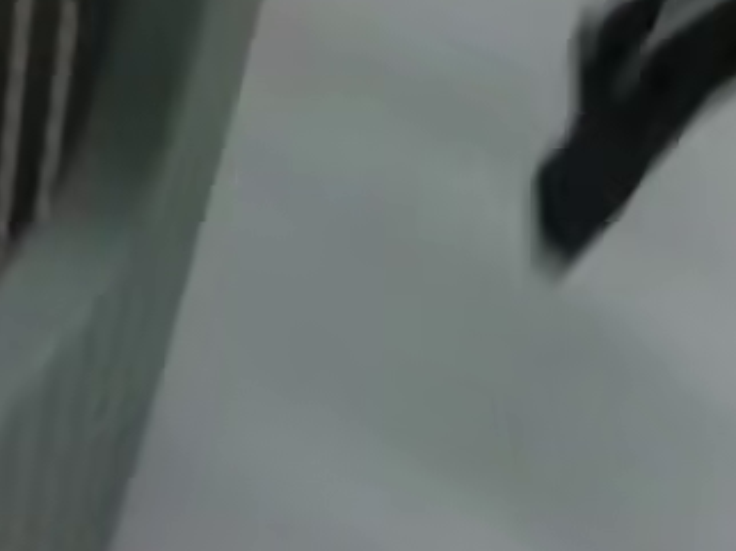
* **range to the spot at (305, 122):** 0.418 metres.
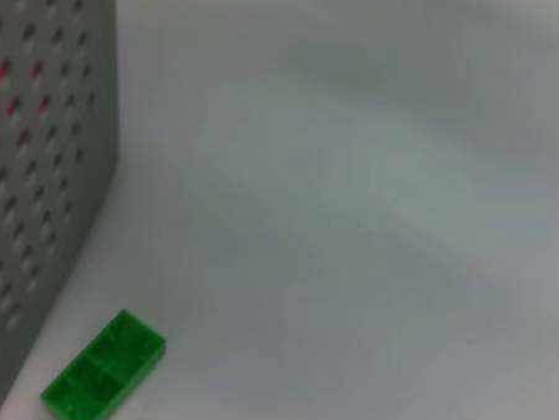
* **range to the spot at (41, 141):** 0.167 metres.
